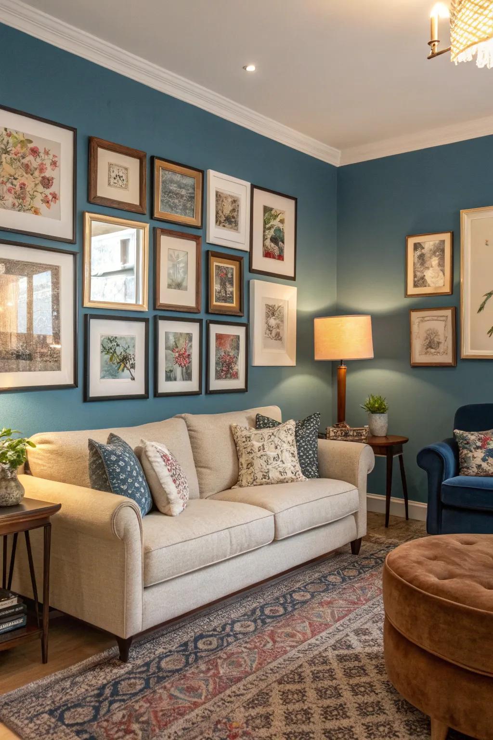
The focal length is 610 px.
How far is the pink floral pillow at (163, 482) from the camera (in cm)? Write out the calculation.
Endpoints: (150, 441), (175, 516)
Physical span ≈ 37.5 cm
Span in pixels = sqrt((175 - 150)^2 + (516 - 441)^2) = 79 px
Depth = focal length * physical span / span in pixels = 610 * 37.5 / 79 = 289.6 cm
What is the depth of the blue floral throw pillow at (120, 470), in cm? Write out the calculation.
Endpoints: (114, 434), (143, 517)
Physical span ≈ 38.5 cm
Span in pixels = sqrt((143 - 114)^2 + (517 - 434)^2) = 88 px
Depth = focal length * physical span / span in pixels = 610 * 38.5 / 88 = 266.9 cm
